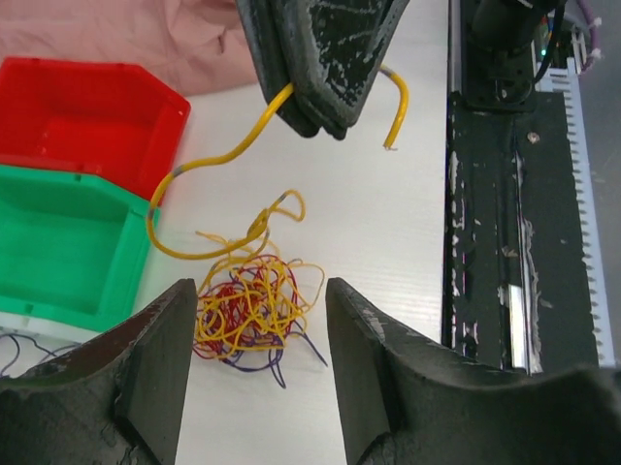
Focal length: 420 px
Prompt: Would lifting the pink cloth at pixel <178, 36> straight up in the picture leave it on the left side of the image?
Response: yes

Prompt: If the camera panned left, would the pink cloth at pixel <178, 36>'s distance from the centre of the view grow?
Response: no

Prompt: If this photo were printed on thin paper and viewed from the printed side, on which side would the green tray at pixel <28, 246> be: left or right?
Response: left

